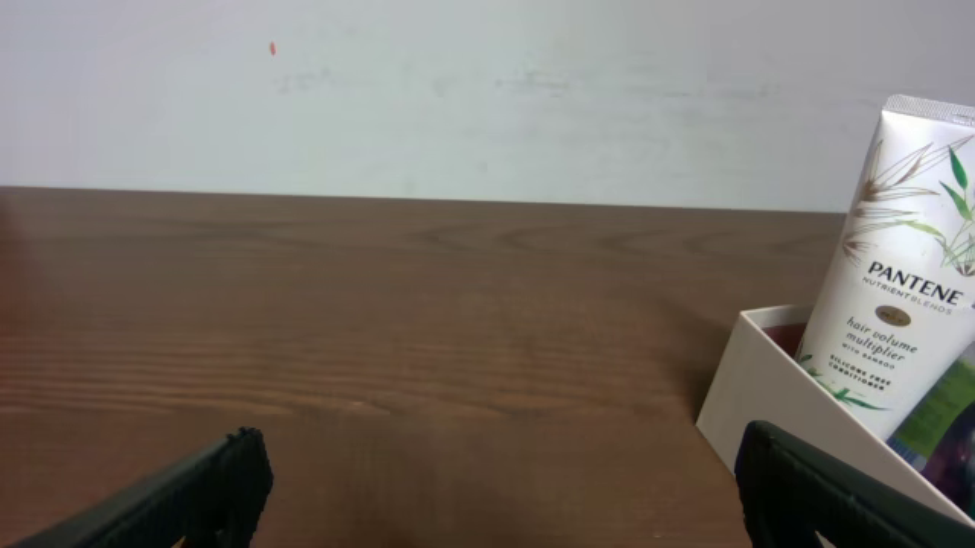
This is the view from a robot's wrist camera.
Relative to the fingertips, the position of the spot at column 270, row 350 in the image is higher.
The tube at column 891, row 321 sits 0.216 meters from the camera.
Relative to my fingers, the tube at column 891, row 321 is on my right.
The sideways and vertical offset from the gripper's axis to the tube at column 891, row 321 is 0.178 meters to the right and 0.041 meters down.
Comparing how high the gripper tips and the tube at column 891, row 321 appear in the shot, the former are lower.
